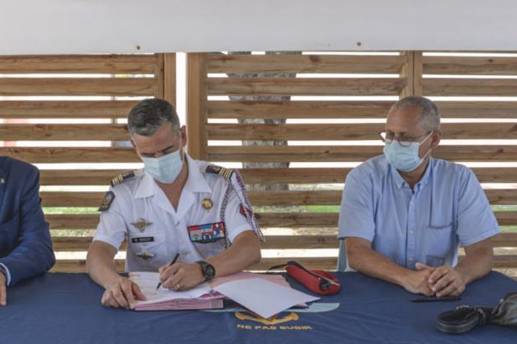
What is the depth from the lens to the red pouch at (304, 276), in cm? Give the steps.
Edge pixels: (277, 264), (337, 293)
True span across the line of sight ~ 25.0 cm
Apparent span = sqrt((337 - 277)**2 + (293 - 264)**2) = 67 px
Focal length ~ 590 px
Depth = focal length * true span / apparent span = 590 * 25.0 / 67 = 220.1 cm
